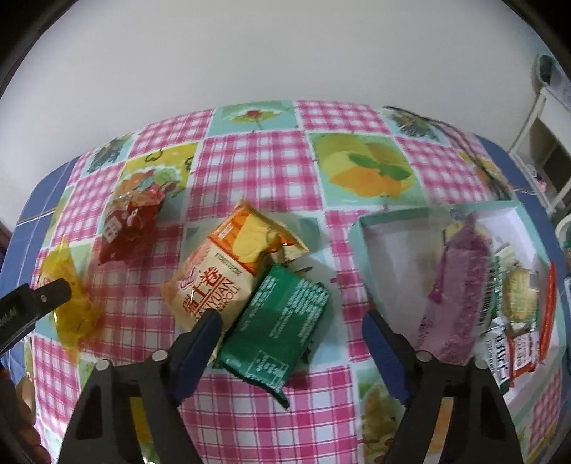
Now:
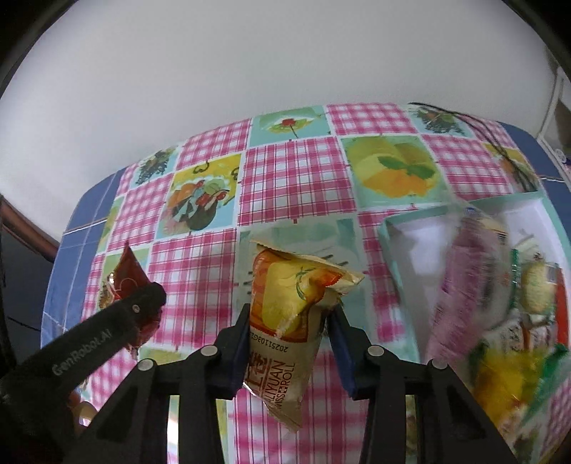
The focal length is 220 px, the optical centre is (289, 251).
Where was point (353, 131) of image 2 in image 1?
[323, 127]
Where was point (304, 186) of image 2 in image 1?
[264, 180]
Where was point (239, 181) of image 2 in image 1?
[192, 171]
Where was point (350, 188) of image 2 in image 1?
[316, 184]
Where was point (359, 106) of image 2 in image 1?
[331, 103]
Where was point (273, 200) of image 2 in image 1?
[228, 194]
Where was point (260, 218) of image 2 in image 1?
[211, 213]
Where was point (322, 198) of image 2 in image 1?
[284, 193]
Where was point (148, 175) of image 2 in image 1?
[100, 163]
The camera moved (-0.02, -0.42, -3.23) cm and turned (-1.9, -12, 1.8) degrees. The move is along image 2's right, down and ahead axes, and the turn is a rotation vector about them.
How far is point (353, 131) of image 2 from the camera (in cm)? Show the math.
Same point in image 1: (323, 127)
Lens distortion: too large to triangulate
Depth by eye ≈ 26.1 cm
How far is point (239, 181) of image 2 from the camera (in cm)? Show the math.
Same point in image 1: (192, 171)
Lens distortion: too large to triangulate
Depth by eye ≈ 25.7 cm
